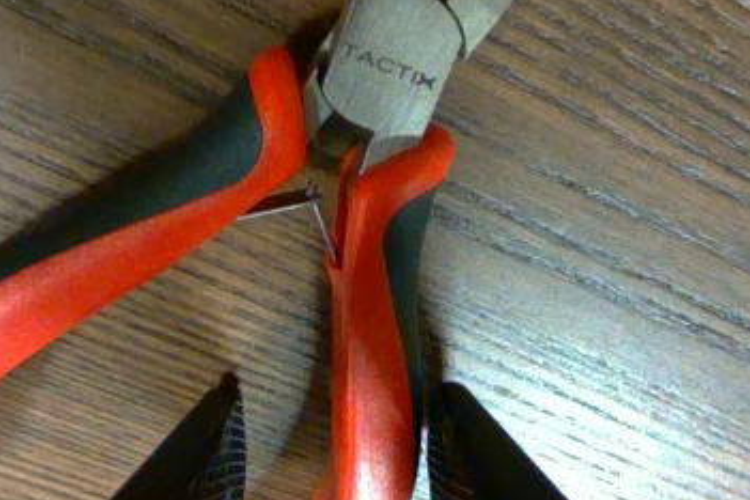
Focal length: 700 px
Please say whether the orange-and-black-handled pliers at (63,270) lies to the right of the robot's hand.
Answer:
No
